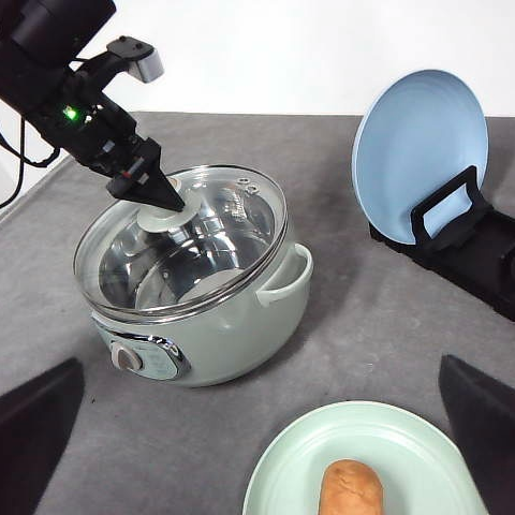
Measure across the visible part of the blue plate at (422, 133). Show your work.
Physical size ≈ 19.3 cm
Edge pixels: (359, 202), (477, 99)
Size in pixels = √((477 - 359)² + (202 - 99)²) = 157 px
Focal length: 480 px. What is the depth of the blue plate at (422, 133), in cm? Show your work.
Distance = focal length · physical size / size in pixels = 480 · 19.3 / 157 = 59.0 cm
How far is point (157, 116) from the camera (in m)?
1.07
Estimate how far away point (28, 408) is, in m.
0.09
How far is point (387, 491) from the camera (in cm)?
42.0
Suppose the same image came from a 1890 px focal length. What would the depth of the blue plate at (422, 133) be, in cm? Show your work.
Distance = focal length · physical size / size in pixels = 1890 · 19.3 / 157 = 232.3 cm
